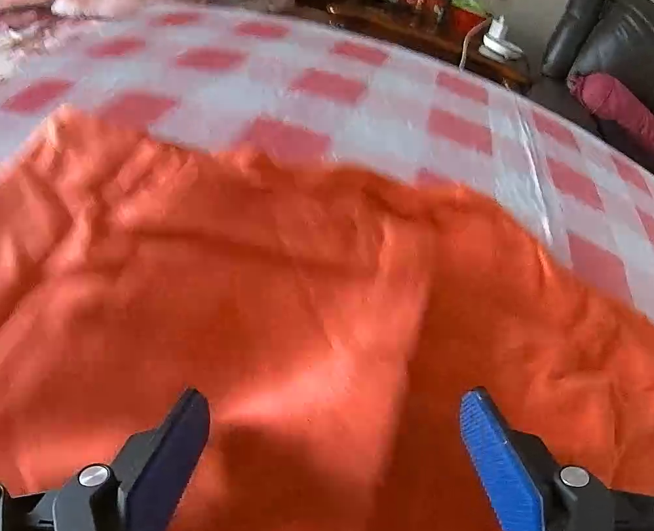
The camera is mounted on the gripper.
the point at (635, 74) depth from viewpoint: 73.9 centimeters
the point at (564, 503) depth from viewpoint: 5.9 centimeters
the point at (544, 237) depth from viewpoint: 23.3 centimeters
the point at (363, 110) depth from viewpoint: 29.0 centimeters
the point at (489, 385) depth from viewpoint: 14.5 centimeters
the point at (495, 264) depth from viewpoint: 18.7 centimeters
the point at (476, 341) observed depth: 15.8 centimeters
